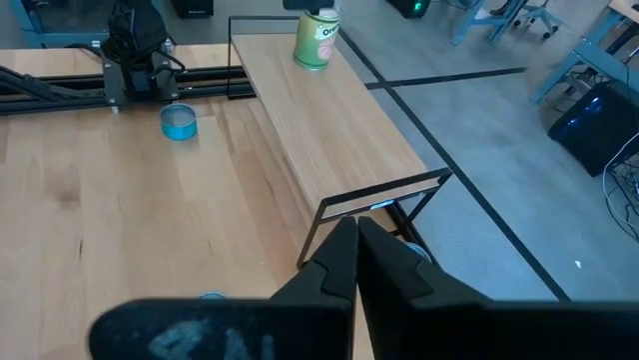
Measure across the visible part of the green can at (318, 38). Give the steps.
Physical size ≈ 6.6 cm
Opposite edges: (296, 34), (334, 41)
Size in the image = √((334 - 296)² + (41 - 34)²) = 39 px
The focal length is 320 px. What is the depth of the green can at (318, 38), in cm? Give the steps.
Depth = focal length × physical size / size in the image = 320 × 6.6 / 39 = 54.2 cm
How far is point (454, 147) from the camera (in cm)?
221.1
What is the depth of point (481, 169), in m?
2.13
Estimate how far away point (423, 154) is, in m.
2.09
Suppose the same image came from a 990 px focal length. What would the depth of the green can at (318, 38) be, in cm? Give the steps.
Depth = focal length × physical size / size in the image = 990 × 6.6 / 39 = 167.5 cm
